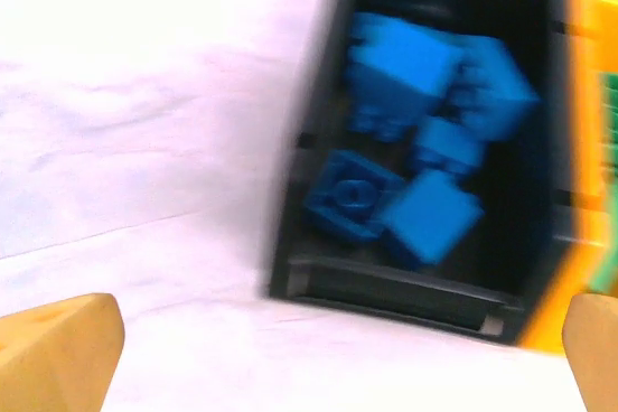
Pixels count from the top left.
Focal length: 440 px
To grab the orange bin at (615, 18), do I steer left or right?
right
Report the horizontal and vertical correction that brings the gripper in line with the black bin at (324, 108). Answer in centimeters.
left 0.7, then up 1.0
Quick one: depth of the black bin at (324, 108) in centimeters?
18.0
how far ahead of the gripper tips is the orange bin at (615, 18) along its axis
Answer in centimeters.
17.1
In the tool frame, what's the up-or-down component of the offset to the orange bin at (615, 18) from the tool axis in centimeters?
up 3.6
